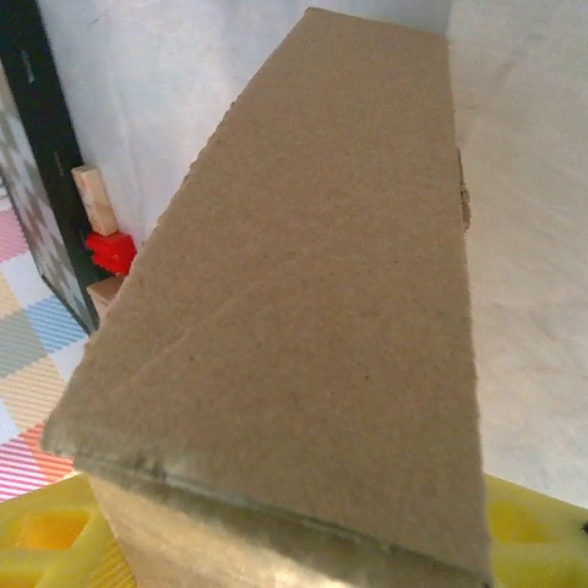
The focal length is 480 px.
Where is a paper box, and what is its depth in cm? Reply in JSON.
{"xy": [266, 410], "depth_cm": 5.7}
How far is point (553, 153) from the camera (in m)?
0.127
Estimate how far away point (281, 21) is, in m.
0.181
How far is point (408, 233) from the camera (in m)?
0.079
